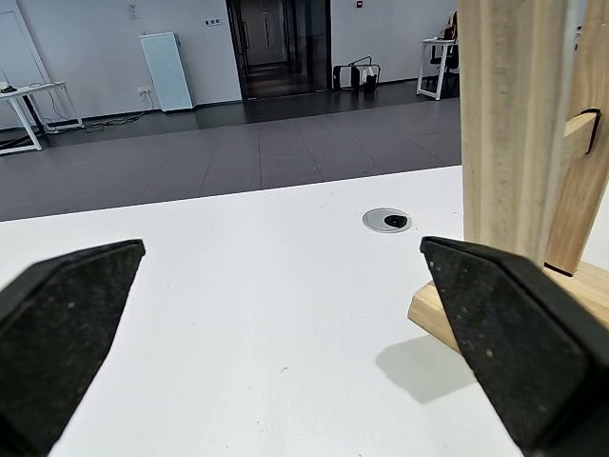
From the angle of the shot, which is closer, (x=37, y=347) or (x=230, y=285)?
(x=37, y=347)

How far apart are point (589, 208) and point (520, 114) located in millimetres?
139

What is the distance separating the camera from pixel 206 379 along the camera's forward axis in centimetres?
21.4

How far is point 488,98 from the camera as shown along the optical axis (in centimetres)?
13.0

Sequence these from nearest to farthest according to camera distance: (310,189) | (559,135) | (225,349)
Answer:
(559,135)
(225,349)
(310,189)

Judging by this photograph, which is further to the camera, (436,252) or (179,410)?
(179,410)

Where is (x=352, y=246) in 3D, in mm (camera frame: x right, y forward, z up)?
(61, 342, -8)

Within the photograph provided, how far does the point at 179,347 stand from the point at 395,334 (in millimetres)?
178

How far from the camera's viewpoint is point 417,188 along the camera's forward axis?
1.497 ft

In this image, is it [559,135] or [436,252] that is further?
[559,135]

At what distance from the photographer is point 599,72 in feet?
0.553

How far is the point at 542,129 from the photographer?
12.3 cm

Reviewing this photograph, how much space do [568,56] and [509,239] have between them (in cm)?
8.5

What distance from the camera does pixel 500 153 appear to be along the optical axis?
13.8 cm

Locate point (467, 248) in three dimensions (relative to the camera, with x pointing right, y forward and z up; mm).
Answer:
(44, 75, -2)

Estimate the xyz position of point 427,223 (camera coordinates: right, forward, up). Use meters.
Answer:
(0.162, 0.369, 0.021)

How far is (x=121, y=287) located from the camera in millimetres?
86

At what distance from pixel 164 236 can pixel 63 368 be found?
364 millimetres

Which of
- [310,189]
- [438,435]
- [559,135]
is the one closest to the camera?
[559,135]

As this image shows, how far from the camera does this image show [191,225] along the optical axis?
41.9 centimetres

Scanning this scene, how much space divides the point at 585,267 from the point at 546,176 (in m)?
0.189

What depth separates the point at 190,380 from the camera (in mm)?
215

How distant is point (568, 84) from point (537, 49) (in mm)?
20
